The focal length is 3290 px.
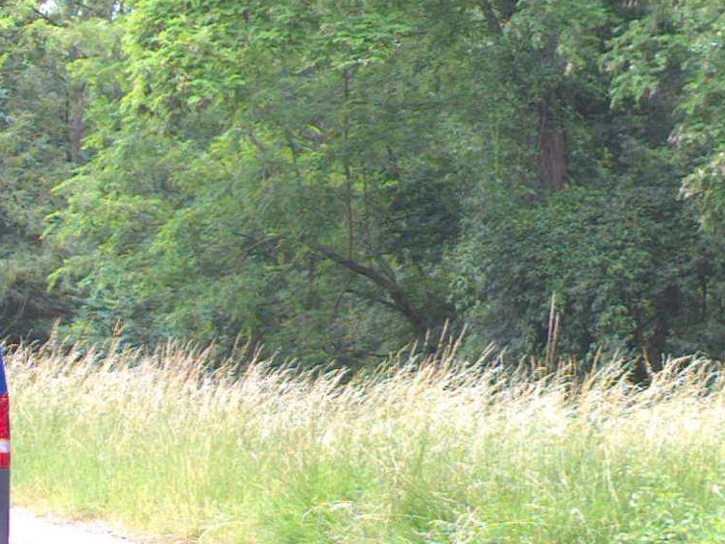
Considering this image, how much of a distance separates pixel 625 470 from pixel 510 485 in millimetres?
2379

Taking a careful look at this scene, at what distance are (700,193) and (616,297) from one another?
144cm

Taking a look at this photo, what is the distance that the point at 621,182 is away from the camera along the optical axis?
3216 centimetres

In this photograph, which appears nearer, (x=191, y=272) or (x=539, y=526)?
(x=539, y=526)

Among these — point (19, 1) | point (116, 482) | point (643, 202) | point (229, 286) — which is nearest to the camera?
point (116, 482)

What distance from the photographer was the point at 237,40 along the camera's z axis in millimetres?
30844

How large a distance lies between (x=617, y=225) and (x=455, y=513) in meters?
13.2

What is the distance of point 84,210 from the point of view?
43.5m

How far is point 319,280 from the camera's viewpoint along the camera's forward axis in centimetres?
4260

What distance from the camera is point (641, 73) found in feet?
92.5

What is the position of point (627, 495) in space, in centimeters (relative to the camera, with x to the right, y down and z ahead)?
(134, 112, 1665)

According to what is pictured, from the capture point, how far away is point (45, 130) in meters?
43.2

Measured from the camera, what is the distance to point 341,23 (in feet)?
102

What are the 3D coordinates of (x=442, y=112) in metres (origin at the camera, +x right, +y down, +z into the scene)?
(0.90, -1.77, 36.99)

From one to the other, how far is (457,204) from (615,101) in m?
2.04

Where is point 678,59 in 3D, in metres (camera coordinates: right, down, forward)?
(3.26, -2.18, 34.05)

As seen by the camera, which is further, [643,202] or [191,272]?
[191,272]

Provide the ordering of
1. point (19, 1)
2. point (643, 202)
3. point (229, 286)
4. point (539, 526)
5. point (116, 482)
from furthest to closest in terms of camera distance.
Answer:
point (19, 1) → point (229, 286) → point (643, 202) → point (116, 482) → point (539, 526)

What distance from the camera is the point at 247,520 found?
21.5 meters

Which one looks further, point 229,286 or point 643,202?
point 229,286

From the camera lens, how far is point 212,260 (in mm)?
36438

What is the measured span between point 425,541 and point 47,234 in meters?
25.5

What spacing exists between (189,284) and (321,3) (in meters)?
7.78
